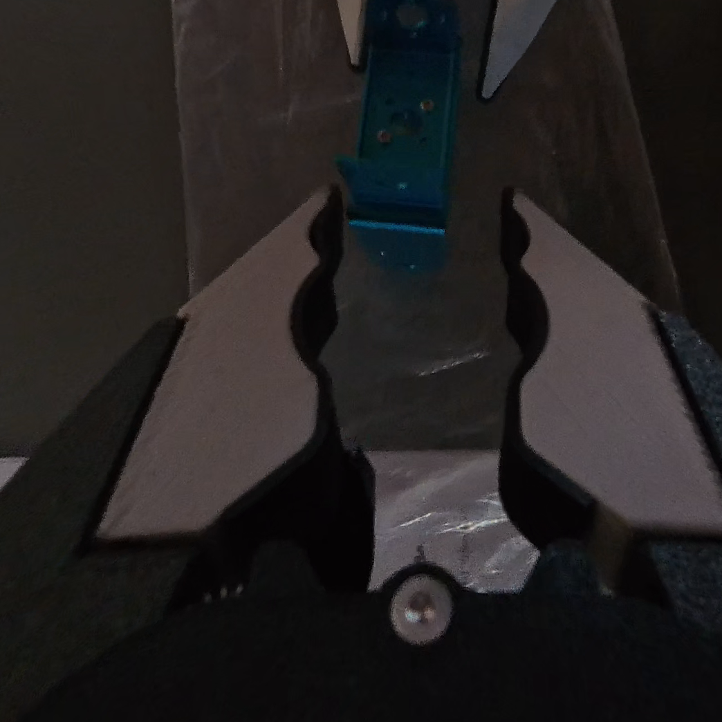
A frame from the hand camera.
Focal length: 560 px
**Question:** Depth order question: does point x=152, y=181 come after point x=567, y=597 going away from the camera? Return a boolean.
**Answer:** true

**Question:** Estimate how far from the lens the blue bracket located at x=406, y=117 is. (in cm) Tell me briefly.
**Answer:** About 12.8 cm.

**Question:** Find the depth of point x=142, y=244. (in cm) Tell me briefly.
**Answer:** 20.0 cm from the camera.

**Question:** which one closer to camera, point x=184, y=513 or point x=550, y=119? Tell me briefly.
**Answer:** Looks like point x=184, y=513.

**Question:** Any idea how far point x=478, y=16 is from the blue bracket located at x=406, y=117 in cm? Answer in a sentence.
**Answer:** I'd say 11.0 cm.

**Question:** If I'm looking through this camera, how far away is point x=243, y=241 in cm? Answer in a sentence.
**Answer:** That's 20.0 cm.

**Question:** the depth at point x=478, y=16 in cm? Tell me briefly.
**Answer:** Depth: 19.6 cm.

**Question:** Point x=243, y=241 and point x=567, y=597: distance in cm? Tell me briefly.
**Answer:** Roughly 16.9 cm.

